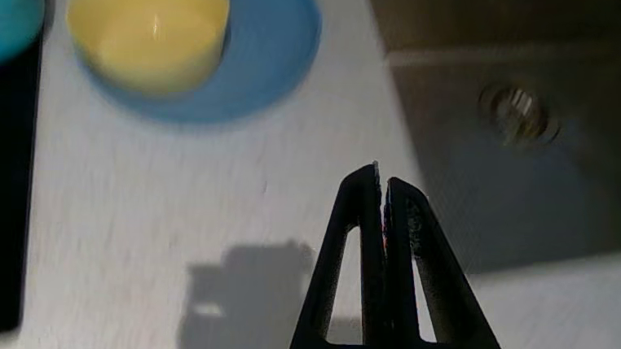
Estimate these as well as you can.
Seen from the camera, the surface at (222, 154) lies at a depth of 40.5 centimetres.
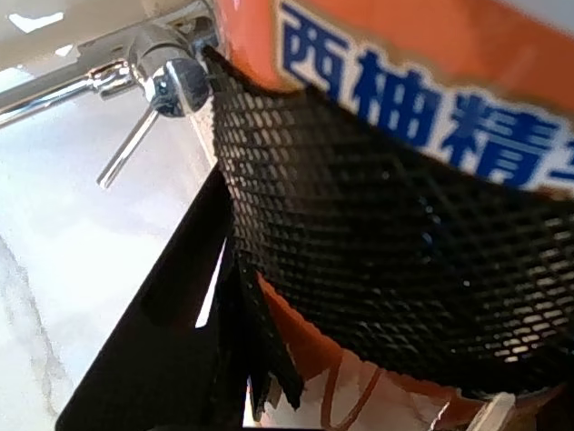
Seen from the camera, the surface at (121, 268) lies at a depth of 65.3 centimetres.
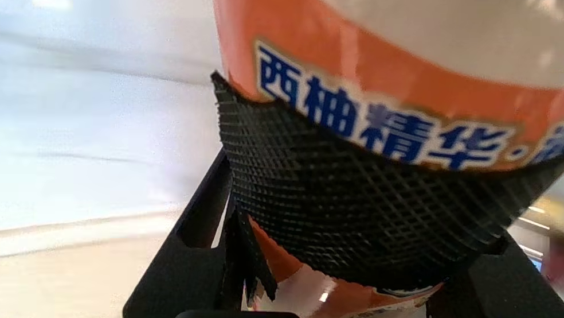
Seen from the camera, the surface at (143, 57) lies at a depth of 32.4 centimetres.
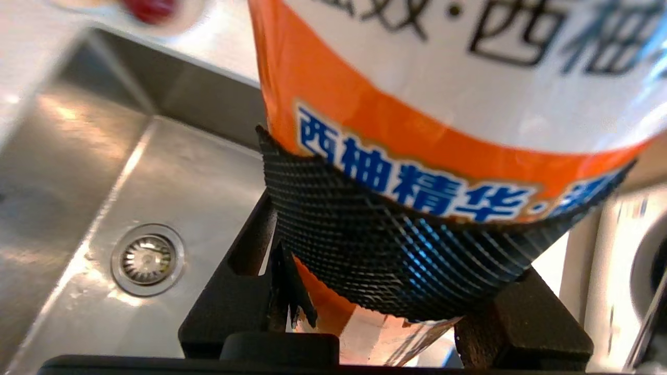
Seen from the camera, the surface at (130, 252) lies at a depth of 54.7 centimetres.
